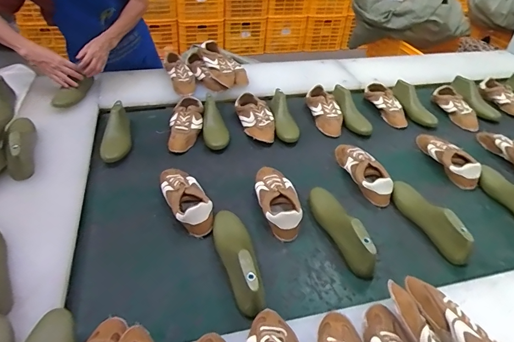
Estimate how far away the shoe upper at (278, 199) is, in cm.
93.3
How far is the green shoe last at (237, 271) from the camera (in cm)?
77.4
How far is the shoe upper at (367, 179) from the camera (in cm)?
105.3
